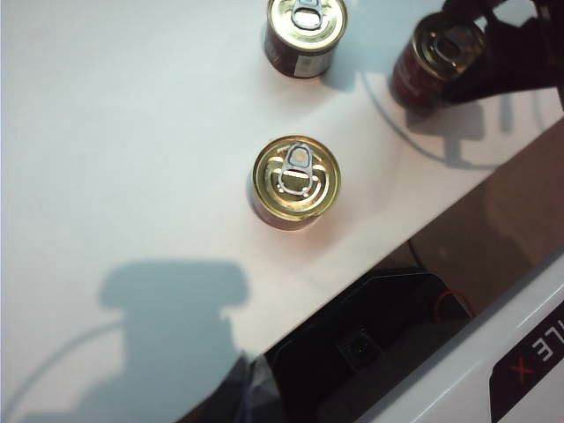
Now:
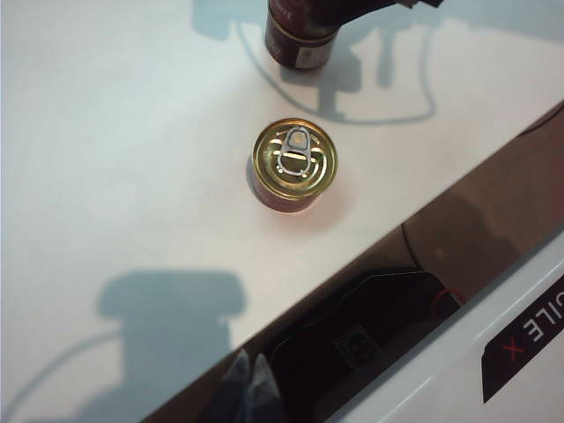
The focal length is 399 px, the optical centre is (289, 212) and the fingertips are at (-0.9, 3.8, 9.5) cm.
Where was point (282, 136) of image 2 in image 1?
[283, 153]
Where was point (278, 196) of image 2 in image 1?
[279, 216]
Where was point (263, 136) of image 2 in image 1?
[264, 154]
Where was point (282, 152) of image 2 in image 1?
[283, 170]
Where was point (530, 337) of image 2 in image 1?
[540, 356]
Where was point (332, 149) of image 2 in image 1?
[335, 166]
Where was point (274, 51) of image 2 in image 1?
[273, 58]
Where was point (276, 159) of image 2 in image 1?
[276, 177]
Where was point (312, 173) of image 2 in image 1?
[314, 191]
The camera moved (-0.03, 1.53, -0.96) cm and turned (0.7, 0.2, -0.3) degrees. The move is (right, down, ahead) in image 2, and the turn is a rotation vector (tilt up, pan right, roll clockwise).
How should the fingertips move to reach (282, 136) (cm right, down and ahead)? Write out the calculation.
In image 1: (283, 153)
Lens distortion: small
Corrected for the turn = (283, 153) rotated by (-0.7, -0.2, 0.3) degrees = (282, 158)
Disparity in y = 158 - 136 = 22 px
Pixels from centre = 158 - 212 = -54 px
Depth = (focal length × move down - pixels from centre × move ahead) / disparity = (399 × 1.53 - (-54) × (-0.96)) / 22 = (610.47 - 51.84) / 22 = 558.63 / 22 = 25.4 cm
Right of the camera = (x - centre x) × depth / focal length = (282 - 289) × 25.4 / 399 = -0.4 cm
Down from the camera = (y - centre y) × depth / focal length = (136 - 212) × 25.4 / 399 = -4.8 cm
Offset = (right, down, depth) - fingertips = (-0.4, -4.8, 25.4) - (-0.9, 3.8, 9.5) = (0.5, -8.6, 15.9) cm
Between the fingers? no
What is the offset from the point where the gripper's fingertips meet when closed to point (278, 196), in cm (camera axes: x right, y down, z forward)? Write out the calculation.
In image 1: (279, 216)
Lens distortion: small
Corrected for the turn = (279, 216) rotated by (-0.7, -0.2, 0.3) degrees = (278, 221)
Disparity in y = 221 - 196 = 25 px
Pixels from centre = 221 - 212 = 9 px
Depth = (focal length × move down - pixels from centre × move ahead) / disparity = (399 × 1.53 - 9 × (-0.96)) / 25 = (610.47 - (-8.64)) / 25 = 619.11 / 25 = 24.8 cm
Right of the camera = (x - centre x) × depth / focal length = (278 - 289) × 24.8 / 399 = -0.7 cm
Down from the camera = (y - centre y) × depth / focal length = (196 - 212) × 24.8 / 399 = -1.0 cm
Offset = (right, down, depth) - fingertips = (-0.7, -1.0, 24.8) - (-0.9, 3.8, 9.5) = (0.2, -4.8, 15.3) cm
Between the fingers? no
